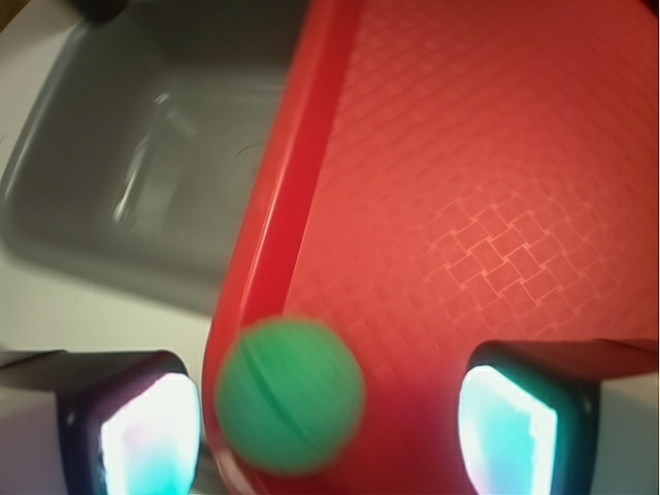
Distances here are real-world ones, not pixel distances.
The vector from pixel <512, 300> to pixel <493, 295> has a length of 7 mm.
Looking through the camera, pixel <482, 310> is about 135 mm away.
Pixel <493, 295> has a depth from the camera of 135 mm.
The straight-line distance between pixel <461, 277> and pixel <482, 310> is 15 mm.
Relative to the camera, pixel <512, 300> sits at a depth of 133 mm.
Seen from the camera, pixel <461, 277> lies at a depth of 140 mm.
By my estimate, pixel <485, 257> is 139 mm from the camera.
